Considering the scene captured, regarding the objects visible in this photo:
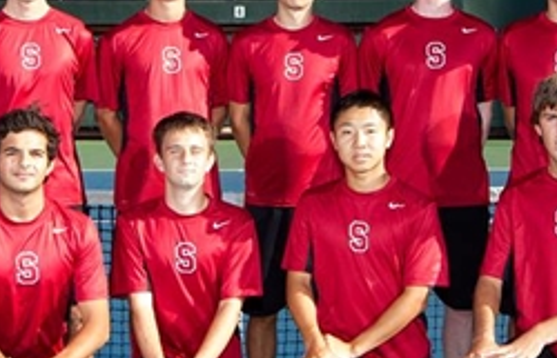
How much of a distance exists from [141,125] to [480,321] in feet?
5.75

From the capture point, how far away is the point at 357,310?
4.27 metres

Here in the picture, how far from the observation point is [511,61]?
4.88 meters

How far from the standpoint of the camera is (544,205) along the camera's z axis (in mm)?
4178

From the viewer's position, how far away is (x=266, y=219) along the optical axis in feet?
16.5

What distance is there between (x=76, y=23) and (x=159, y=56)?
0.41 meters

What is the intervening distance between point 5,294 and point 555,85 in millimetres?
2136

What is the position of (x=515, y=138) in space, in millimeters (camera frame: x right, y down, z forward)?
(1023, -173, 4883)

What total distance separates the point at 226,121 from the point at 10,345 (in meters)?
1.91

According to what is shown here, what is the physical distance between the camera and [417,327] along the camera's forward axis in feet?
13.9

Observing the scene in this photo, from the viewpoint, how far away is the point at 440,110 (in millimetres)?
4786

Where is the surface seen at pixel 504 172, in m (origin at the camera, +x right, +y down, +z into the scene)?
(2.93, -0.09, 14.68)

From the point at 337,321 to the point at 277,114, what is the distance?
3.51ft

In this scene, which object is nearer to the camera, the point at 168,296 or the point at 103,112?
the point at 168,296

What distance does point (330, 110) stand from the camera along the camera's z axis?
16.2 feet

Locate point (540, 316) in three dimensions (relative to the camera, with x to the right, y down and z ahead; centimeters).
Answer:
(96, 51, 416)

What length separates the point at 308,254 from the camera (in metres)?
4.27

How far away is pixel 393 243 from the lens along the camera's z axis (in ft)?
13.9

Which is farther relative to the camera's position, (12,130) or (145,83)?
(145,83)

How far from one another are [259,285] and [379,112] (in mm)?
793
